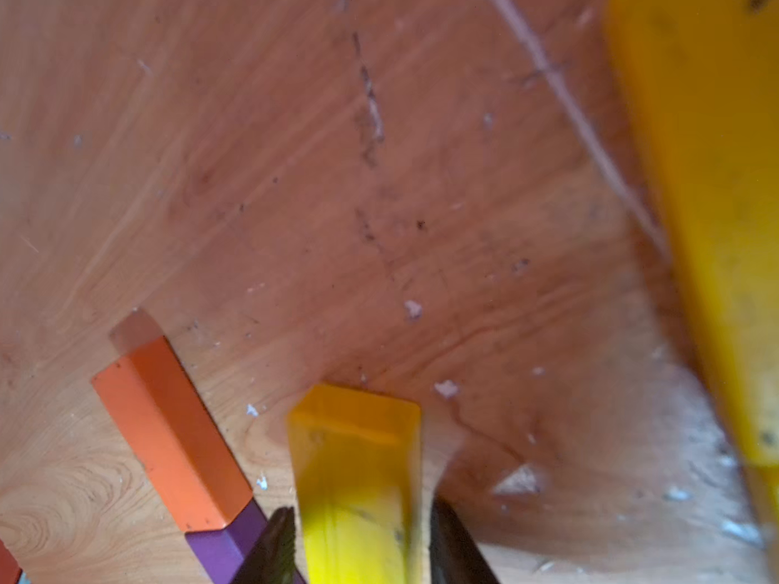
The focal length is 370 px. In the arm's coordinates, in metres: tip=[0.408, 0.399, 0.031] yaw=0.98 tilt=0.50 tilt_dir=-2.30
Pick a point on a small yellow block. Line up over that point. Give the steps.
Small yellow block: at (357, 495)
Spot straight below the gripper: (368, 527)
Error right in the picture ≈ 0.001 m
Error up in the picture ≈ 0.018 m
Picture right, in the arm's axes = (cos(yaw), sin(yaw)) = (cos(0.98), sin(0.98)) = (0.557, 0.830)
Picture up, in the arm's axes = (-sin(yaw), cos(yaw)) = (-0.830, 0.557)
Move = error right * picture right + error up * picture up = 0.001 * (0.557, 0.830) + 0.018 * (-0.830, 0.557) = (-0.014, 0.011) m
New position = tip + move = (0.408, 0.399) + (-0.014, 0.011) = (0.394, 0.410) m
Length of the move = sqrt((-0.014)^2 + 0.011^2) = 0.018 m
Lined up already (within 0.02 m)? 0.018 < 0.02, so yes
